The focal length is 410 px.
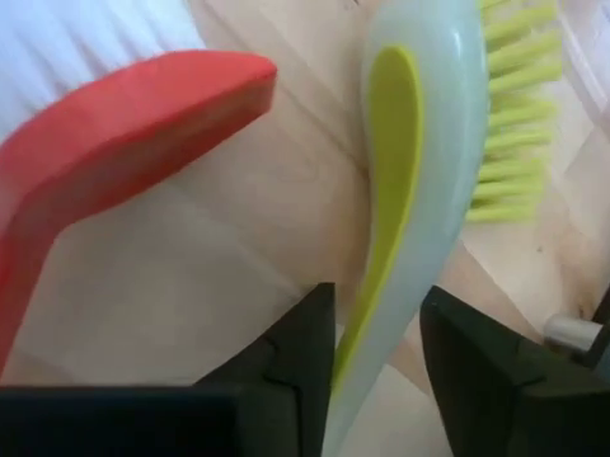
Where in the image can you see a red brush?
(98, 140)

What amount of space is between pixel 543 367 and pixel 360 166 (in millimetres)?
72

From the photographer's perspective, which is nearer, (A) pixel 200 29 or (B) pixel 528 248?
(A) pixel 200 29

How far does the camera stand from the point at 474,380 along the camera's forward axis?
0.070m

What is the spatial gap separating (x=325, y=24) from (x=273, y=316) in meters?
0.080

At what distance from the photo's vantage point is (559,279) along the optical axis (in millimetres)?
152

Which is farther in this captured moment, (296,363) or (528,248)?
(528,248)

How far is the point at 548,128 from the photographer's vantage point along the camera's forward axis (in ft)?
0.434

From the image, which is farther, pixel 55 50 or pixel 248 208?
pixel 248 208

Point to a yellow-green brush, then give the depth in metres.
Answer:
[408,191], 0.086 metres

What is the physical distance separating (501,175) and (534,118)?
22 mm

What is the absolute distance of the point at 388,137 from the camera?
0.091 metres

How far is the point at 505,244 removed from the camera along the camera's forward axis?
0.139 meters

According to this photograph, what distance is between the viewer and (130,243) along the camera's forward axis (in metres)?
0.101

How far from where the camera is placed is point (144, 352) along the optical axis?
0.345 feet

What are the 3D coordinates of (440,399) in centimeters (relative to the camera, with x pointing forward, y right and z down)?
(8.8, 2.9, 3.7)

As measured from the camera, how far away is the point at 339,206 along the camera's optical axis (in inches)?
4.63

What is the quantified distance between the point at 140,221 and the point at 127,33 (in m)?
0.042

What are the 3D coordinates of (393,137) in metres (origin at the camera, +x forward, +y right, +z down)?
(0.090, 0.019, -0.020)
